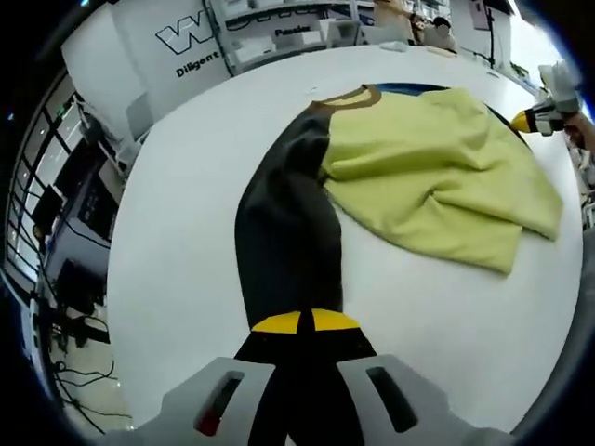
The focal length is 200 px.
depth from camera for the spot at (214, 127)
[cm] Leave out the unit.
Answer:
40
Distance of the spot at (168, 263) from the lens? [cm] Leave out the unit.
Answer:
18
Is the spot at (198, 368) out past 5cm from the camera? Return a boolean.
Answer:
true
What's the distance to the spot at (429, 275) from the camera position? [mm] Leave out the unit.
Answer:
144
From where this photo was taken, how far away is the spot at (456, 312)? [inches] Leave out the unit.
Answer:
5
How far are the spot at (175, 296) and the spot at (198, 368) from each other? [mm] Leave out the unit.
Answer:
76
